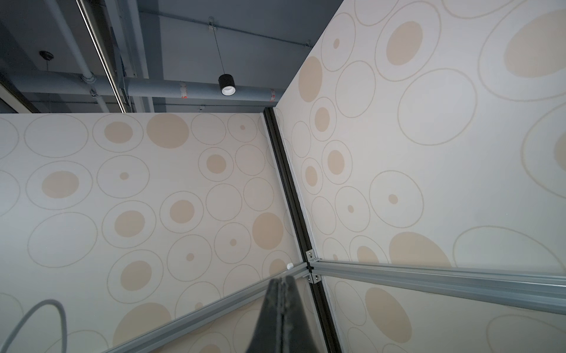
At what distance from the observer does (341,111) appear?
0.452m

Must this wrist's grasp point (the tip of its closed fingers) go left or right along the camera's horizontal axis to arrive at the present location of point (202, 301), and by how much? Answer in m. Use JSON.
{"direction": "left", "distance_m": 0.198}

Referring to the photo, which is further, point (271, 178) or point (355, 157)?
point (271, 178)

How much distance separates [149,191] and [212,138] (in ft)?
0.725

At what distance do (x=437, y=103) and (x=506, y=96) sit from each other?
70mm

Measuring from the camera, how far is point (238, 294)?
504mm

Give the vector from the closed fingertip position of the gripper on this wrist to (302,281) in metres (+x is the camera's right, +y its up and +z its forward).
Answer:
(0.063, -0.261, 0.522)

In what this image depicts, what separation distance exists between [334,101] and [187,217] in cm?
46.6

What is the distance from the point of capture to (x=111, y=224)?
0.456 metres

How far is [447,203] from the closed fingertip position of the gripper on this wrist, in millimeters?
329

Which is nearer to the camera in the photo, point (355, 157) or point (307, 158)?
point (355, 157)

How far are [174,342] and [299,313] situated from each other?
0.549 m

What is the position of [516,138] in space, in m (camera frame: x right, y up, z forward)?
(0.276, 0.040, 0.234)

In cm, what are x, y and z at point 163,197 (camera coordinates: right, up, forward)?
(-31.2, -5.5, 51.7)

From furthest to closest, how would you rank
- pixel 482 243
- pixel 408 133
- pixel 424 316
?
pixel 424 316
pixel 408 133
pixel 482 243

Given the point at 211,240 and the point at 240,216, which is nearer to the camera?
the point at 211,240

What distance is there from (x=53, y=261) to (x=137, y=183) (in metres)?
0.201

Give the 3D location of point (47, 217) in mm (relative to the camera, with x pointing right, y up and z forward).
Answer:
(-493, -84, 414)

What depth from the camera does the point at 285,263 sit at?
1.998 ft

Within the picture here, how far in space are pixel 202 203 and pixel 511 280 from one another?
59.5 centimetres

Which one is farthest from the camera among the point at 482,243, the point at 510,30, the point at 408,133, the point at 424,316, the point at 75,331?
the point at 75,331

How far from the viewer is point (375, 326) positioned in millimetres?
464

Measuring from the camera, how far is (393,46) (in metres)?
0.334

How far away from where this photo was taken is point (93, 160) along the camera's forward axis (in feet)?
1.551

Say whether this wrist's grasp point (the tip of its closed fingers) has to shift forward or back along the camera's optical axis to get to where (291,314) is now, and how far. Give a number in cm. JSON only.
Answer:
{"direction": "back", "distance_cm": 2.7}

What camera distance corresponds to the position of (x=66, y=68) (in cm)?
191.5

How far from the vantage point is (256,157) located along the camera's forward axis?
67.2 centimetres
